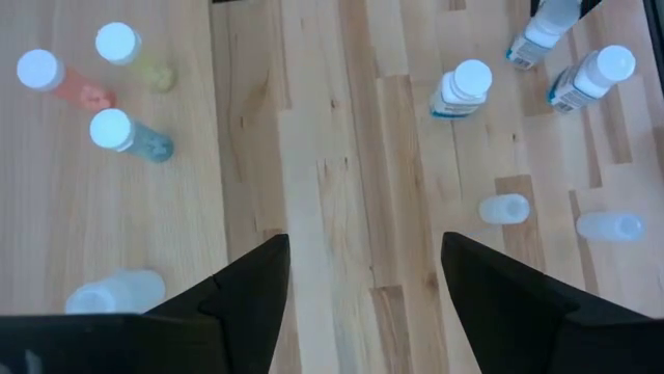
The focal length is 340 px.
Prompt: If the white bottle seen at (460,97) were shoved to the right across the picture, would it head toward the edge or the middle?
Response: The edge

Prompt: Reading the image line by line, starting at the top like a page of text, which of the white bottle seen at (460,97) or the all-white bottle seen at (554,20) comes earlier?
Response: The all-white bottle

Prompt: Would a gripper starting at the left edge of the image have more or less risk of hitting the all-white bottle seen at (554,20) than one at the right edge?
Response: Less

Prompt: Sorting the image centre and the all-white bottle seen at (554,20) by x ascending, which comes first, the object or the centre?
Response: The centre

